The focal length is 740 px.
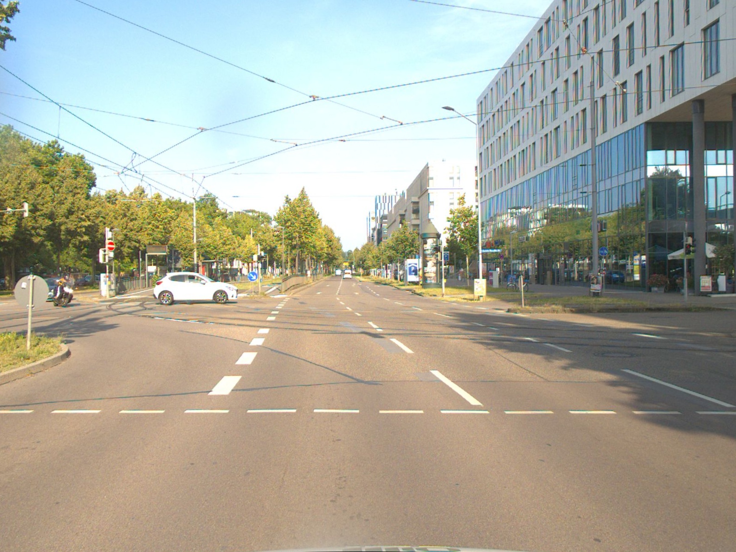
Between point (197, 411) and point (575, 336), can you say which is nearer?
point (197, 411)

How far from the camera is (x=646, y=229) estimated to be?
49284mm

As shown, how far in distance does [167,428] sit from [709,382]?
7.26 metres

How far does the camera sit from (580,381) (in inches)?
399

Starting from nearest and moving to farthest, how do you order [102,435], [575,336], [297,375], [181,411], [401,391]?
[102,435] → [181,411] → [401,391] → [297,375] → [575,336]

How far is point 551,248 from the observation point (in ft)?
236

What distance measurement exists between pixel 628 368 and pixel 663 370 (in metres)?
0.51

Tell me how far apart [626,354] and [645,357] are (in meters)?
0.64

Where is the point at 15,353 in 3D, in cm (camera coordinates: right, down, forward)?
(-611, 127, 1281)

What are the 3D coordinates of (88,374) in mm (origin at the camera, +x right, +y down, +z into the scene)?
(-4143, 1384, 10968)

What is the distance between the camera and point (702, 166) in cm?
4270

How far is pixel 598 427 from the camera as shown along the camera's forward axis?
7.33 meters

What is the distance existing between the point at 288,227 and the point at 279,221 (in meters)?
0.90

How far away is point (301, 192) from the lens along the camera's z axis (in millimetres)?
75131

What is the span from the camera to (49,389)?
949 cm

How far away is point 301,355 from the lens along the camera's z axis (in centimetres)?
1321

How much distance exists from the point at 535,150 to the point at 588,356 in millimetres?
66581

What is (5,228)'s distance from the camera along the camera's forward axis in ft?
185

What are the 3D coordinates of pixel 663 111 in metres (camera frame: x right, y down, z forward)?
(18.33, -9.74, 46.21)

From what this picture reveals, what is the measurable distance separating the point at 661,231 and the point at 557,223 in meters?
20.2

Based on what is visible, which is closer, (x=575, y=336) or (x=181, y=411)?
(x=181, y=411)

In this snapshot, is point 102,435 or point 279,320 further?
point 279,320

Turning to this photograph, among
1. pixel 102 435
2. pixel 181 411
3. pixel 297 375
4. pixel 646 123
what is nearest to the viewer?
pixel 102 435
